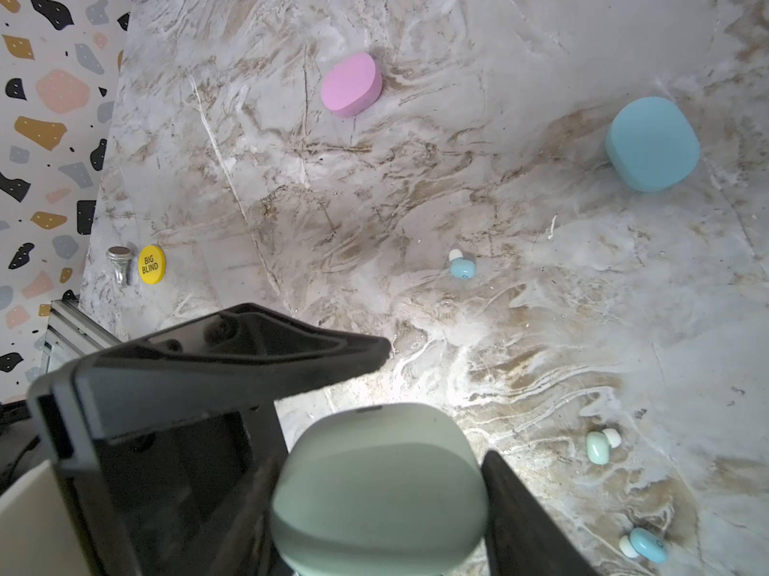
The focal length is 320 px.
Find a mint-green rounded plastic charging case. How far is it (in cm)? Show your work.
Position in the image: (376, 488)
Edge pixels: (275, 489), (486, 489)
Span in the image = 486 - 275 = 211 px
Actual span ≈ 5.5 cm
Distance from the camera = focal length * actual span / span in the image = 320 * 5.5 / 211 = 8.3 cm
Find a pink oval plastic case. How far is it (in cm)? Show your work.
Position in the image: (352, 85)
Edge pixels: (324, 104), (379, 68)
Span in the image = sqrt((379 - 324)^2 + (104 - 68)^2) = 66 px
Actual span ≈ 6.0 cm
Distance from the camera = focal length * actual span / span in the image = 320 * 6.0 / 66 = 29.1 cm
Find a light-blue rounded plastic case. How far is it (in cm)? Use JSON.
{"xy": [652, 145], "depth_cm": 21.6}
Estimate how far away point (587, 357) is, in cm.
25.3
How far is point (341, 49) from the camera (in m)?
0.33
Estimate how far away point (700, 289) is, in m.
0.23
